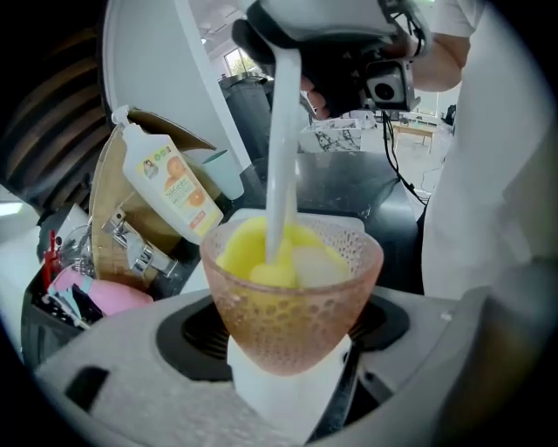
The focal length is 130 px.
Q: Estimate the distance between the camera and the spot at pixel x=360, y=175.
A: About 27.8 cm.
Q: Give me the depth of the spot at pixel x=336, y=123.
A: About 102.3 cm.
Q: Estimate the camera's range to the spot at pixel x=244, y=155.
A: About 76.0 cm.
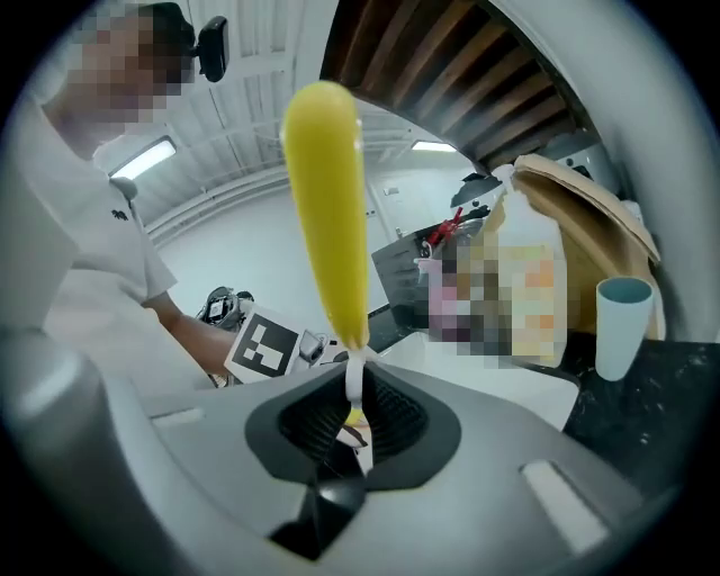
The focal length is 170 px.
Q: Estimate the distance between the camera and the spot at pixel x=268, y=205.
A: About 213.4 cm.
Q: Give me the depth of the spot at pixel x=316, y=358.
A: About 18.5 cm.
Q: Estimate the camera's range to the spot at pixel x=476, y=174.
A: About 100.3 cm.
